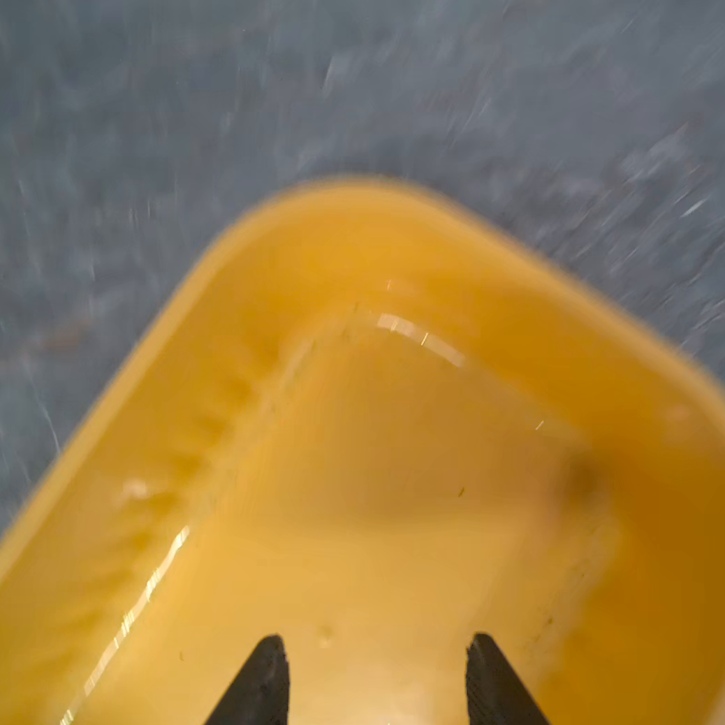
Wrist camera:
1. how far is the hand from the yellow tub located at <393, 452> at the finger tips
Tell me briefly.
Something like 9.4 centimeters.
